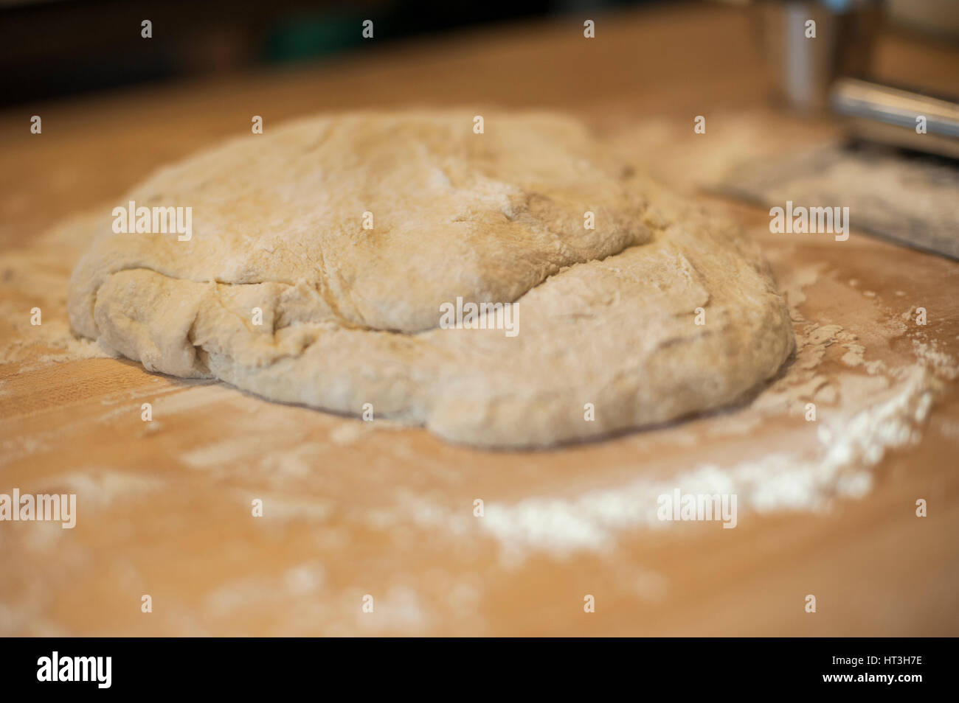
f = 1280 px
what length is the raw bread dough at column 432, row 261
34.0 centimetres
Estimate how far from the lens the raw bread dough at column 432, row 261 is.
61.1 centimetres
